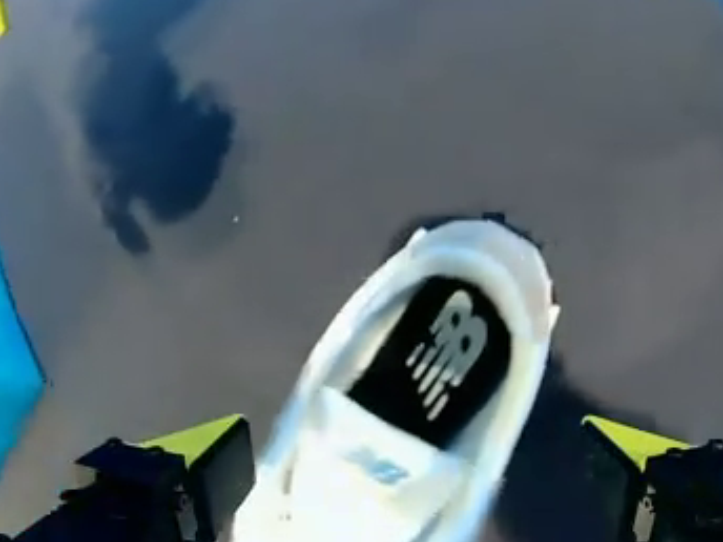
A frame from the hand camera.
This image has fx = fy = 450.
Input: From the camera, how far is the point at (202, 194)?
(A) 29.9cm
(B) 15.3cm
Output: A
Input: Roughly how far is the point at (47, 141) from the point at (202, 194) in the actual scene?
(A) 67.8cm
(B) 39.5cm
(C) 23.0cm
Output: C
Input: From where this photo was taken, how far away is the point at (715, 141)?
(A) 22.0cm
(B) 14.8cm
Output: A
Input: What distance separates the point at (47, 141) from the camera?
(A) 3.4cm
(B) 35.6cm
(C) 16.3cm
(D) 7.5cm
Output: B
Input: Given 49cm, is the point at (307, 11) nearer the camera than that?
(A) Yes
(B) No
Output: A
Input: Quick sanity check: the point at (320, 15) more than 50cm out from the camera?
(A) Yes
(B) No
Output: B
